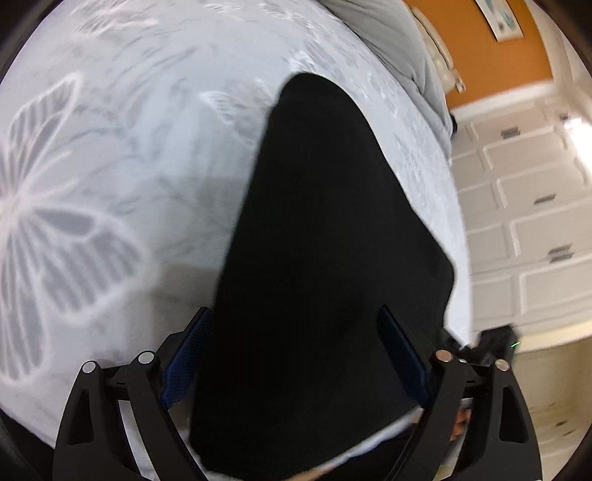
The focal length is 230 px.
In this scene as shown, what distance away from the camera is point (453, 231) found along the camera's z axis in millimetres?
617

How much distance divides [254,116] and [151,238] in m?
0.118

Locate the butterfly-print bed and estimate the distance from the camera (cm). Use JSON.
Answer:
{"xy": [111, 185], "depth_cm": 8.0}

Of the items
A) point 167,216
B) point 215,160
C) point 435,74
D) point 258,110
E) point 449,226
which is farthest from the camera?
point 435,74

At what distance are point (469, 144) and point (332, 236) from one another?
2.394 metres

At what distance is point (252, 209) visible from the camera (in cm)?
11.7

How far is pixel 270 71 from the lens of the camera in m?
0.176

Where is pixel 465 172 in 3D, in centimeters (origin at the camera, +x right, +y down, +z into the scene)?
(148.7, -67.1, 155.0)

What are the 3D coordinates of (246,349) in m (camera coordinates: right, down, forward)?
(-0.024, 0.048, 0.099)

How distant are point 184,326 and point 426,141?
0.939m

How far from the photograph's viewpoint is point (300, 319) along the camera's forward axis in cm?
11.3

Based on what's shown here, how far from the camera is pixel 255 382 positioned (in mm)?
97

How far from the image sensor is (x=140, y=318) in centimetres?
8.2

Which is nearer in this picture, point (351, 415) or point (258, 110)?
point (351, 415)

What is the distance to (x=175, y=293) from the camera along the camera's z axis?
96mm

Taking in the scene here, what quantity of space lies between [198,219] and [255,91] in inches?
4.97

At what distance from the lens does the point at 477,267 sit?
124.4 centimetres

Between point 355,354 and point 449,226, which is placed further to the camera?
point 449,226
